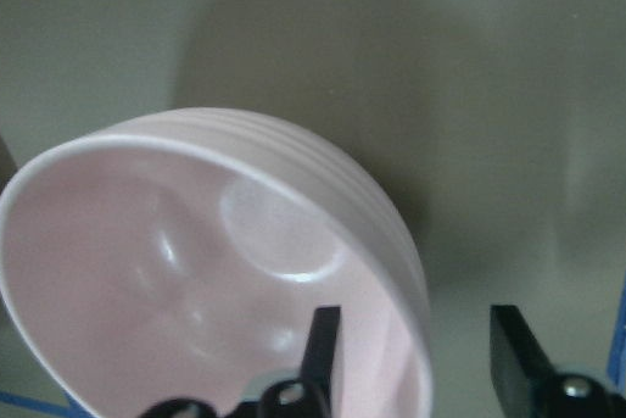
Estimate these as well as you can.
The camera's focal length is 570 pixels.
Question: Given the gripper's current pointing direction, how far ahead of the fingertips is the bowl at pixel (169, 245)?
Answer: Around 1.3 inches forward.

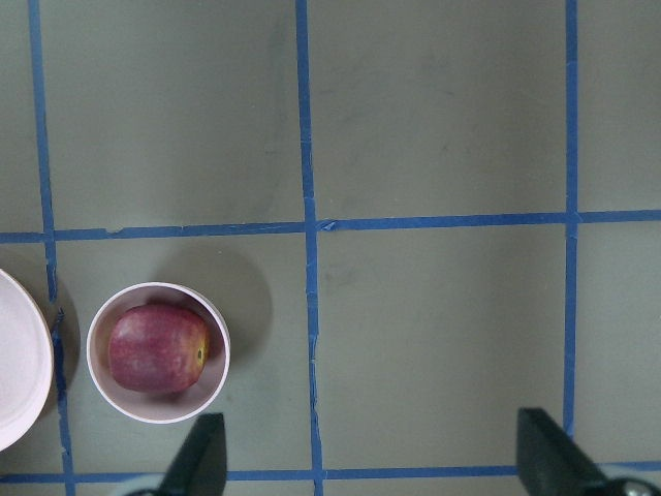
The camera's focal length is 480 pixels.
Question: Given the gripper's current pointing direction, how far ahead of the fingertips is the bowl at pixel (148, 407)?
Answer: Around 9.5 inches forward.

